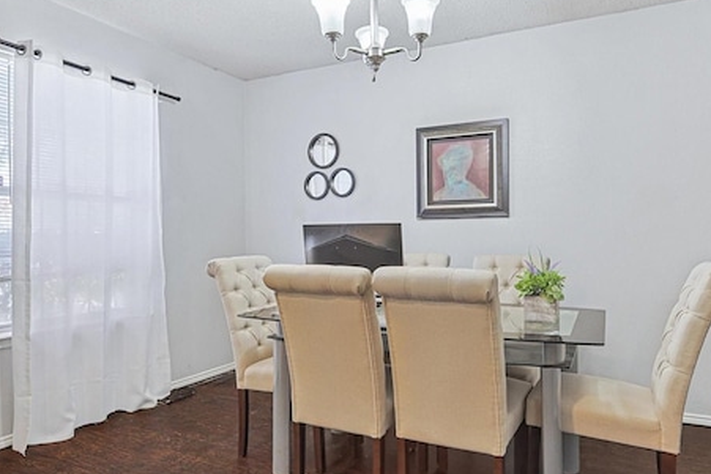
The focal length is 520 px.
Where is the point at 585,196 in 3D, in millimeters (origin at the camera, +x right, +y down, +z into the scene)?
(1467, -261, 3226)

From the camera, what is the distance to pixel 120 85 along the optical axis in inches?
134

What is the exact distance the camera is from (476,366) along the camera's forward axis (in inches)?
69.4

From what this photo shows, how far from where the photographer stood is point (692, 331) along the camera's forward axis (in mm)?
1695

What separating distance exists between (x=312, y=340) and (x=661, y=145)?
2.42 m

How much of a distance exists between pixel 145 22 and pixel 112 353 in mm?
2109

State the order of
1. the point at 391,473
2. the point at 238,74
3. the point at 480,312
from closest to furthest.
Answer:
the point at 480,312 → the point at 391,473 → the point at 238,74

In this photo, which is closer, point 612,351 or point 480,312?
point 480,312

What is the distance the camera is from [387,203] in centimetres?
395

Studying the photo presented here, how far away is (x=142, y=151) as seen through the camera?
3.53 metres

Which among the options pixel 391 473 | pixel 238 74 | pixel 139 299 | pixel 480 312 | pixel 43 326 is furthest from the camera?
pixel 238 74

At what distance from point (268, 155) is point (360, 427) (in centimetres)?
297

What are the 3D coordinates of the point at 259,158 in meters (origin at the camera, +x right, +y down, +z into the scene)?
(-0.83, -0.68, 4.56)

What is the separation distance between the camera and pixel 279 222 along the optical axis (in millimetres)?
4458

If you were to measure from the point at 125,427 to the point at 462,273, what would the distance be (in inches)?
97.5

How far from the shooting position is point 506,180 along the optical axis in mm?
3462

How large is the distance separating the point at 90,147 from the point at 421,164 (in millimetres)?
2145

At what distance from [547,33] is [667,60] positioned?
29.2 inches

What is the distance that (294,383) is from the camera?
2.17 meters

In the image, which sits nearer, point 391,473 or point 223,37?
point 391,473

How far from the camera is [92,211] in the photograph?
3.22 metres

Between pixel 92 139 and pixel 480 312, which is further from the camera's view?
pixel 92 139

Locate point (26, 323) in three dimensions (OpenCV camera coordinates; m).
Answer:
(-1.74, 0.46, 2.86)
